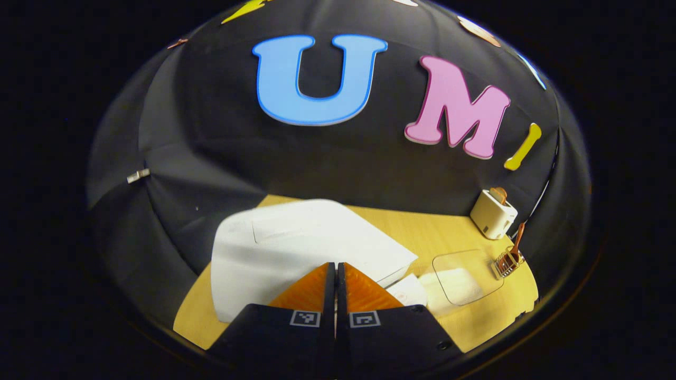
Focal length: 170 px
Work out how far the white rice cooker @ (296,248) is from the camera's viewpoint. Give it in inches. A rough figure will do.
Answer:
8 inches
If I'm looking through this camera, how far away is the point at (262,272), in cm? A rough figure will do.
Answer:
17 centimetres
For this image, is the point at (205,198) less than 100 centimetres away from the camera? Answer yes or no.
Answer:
yes
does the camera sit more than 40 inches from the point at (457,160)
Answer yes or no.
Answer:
no
